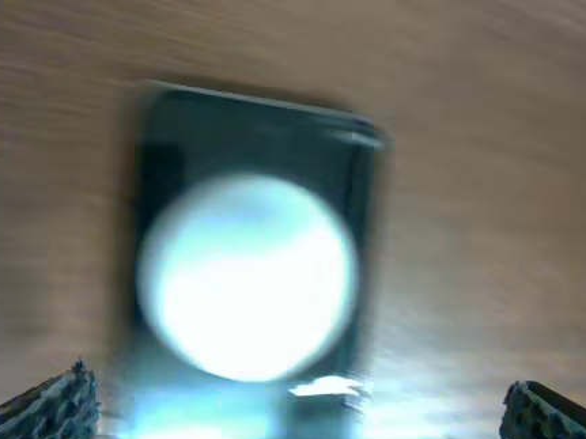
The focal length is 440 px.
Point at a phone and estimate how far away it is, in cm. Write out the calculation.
Location: (254, 133)
Edges: (131, 284), (365, 300)
Size in the image = √((365 - 131)² + (300 - 284)²) = 235 px
Actual size ≈ 6.7 cm
Depth = focal length × actual size / size in the image = 440 × 6.7 / 235 = 12.5 cm
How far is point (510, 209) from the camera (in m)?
0.16
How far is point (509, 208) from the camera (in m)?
0.16
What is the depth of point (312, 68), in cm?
12.7
